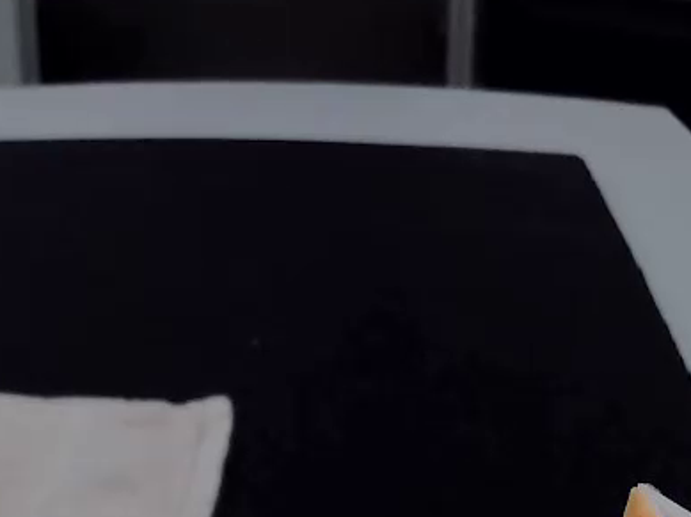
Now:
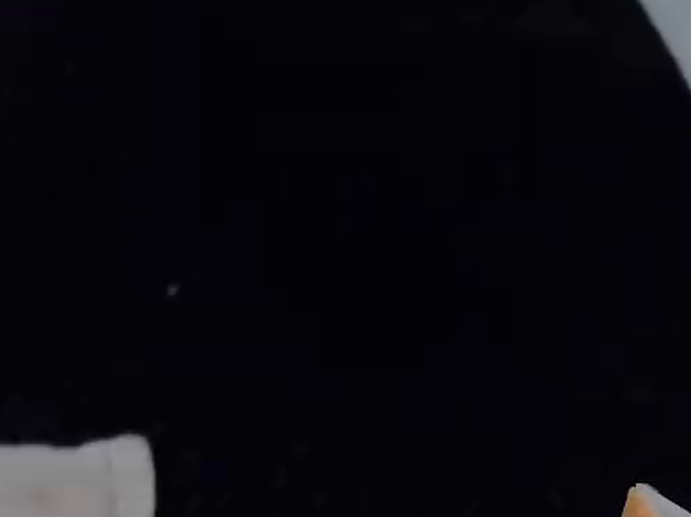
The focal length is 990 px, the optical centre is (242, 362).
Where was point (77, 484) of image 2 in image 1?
[180, 423]
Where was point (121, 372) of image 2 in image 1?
[213, 382]
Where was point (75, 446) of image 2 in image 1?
[181, 410]
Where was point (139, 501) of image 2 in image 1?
[219, 432]
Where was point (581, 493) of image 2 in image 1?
[505, 446]
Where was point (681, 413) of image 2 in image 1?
[580, 417]
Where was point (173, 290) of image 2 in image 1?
[250, 351]
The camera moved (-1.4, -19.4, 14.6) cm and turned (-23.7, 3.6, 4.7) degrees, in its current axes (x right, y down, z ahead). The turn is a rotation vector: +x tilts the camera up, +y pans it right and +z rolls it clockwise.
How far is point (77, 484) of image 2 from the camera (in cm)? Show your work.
In image 1: (180, 423)
Lens distortion: small
Corrected for the turn = (180, 423) rotated by (23.7, -3.6, -4.7) degrees = (98, 6)
Shift in y = 6 - 484 = -478 px
Pixels from centre = 6 - 362 = -356 px
Depth = (focal length * move down - pixels from centre * move ahead) / shift = (990 * (-19.4) - (-356) * 14.6) / (-478) = (-19206 - (-5197.6)) / (-478) = -14008.4 / (-478) = 29.3 cm
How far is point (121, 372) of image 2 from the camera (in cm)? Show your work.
In image 1: (213, 382)
Lens distortion: small
Corrected for the turn = (213, 382) rotated by (23.7, -3.6, -4.7) degrees = (129, -44)
Shift in y = -44 - 372 = -416 px
Pixels from centre = -44 - 362 = -406 px
Depth = (focal length * move down - pixels from centre * move ahead) / shift = (990 * (-19.4) - (-406) * 14.6) / (-416) = (-19206 - (-5927.6)) / (-416) = -13278.4 / (-416) = 31.9 cm
